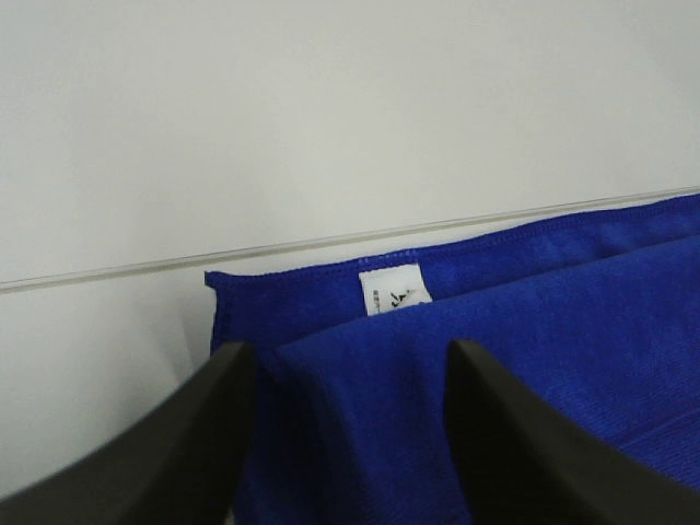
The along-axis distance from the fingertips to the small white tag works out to 8.1 cm.
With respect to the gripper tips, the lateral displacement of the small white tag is 1.7 cm to the right.
